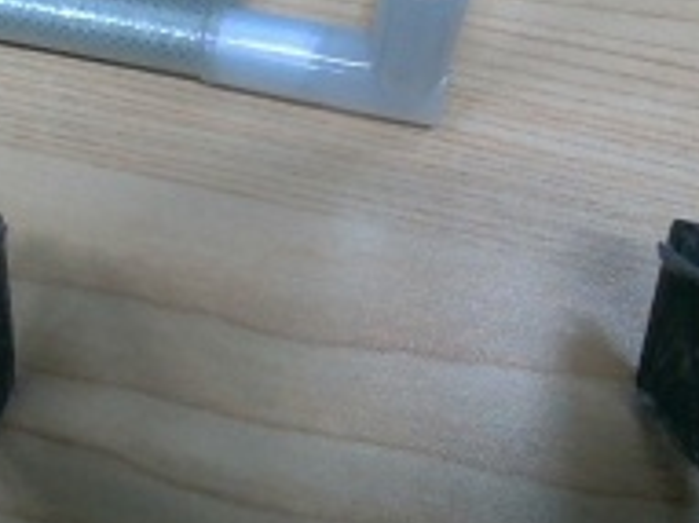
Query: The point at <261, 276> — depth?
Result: 10.9 cm from the camera.
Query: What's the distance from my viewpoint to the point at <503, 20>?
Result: It's 13.5 cm away.
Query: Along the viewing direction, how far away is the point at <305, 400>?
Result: Depth: 10.2 cm.
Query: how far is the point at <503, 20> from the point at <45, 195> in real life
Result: 7.9 cm
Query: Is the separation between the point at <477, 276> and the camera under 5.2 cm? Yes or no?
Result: No
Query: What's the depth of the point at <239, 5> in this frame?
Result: It's about 12.6 cm away.
